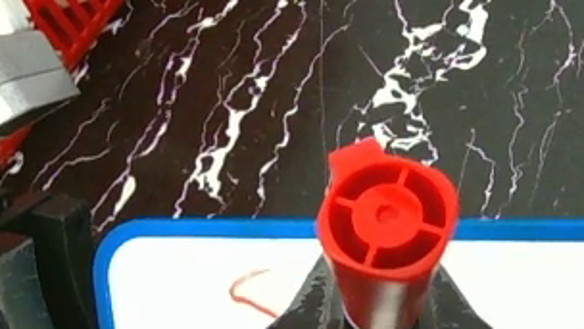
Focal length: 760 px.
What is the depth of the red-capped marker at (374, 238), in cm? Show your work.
Real size ~ 1.3 cm
Edges: (320, 216), (436, 265)
Size in the image = sqrt((436 - 320)**2 + (265 - 216)**2) = 126 px
Distance = focal length * real size / size in the image = 760 * 1.3 / 126 = 7.8 cm
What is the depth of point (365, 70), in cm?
46.6
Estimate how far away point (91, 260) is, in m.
0.265
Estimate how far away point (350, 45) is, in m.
0.481
